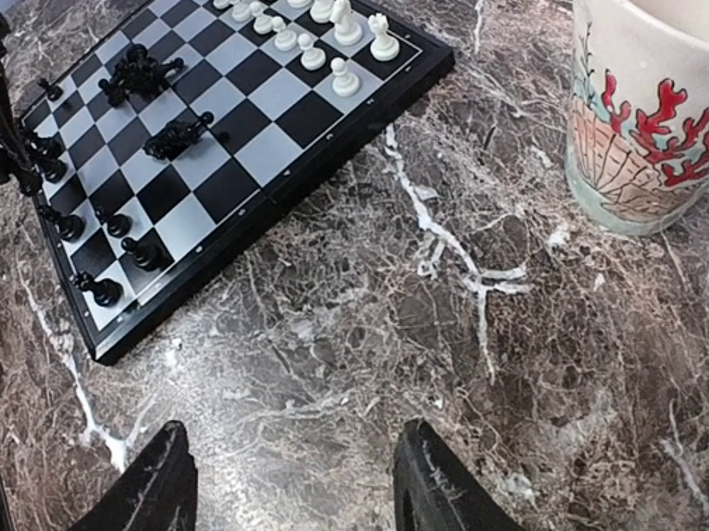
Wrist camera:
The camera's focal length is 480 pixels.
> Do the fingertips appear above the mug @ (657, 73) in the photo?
no
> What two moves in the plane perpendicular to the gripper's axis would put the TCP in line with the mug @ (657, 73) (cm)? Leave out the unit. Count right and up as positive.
10.5, 7.3
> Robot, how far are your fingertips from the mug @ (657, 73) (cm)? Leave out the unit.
13.8
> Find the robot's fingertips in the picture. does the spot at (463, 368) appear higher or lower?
higher
